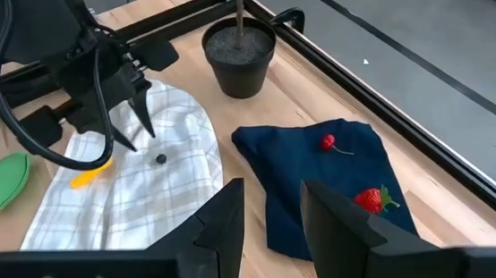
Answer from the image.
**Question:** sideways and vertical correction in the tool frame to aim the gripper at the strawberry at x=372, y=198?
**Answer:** Shift 16 cm to the right and 15 cm down.

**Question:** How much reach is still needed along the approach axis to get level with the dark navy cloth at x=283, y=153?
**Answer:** 29 cm more.

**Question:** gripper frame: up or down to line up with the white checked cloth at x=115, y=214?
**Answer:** You'd move down.

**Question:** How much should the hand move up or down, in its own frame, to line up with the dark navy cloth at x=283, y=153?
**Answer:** Shift 11 cm down.

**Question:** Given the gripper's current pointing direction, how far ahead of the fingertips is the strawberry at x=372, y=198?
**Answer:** 24 cm ahead.

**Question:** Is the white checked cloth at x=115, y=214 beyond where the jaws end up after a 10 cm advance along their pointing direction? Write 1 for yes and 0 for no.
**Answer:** 1

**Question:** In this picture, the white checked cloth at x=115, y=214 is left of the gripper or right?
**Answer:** I'm going with left.

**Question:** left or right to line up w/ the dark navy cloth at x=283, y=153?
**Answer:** Right, no doubt.

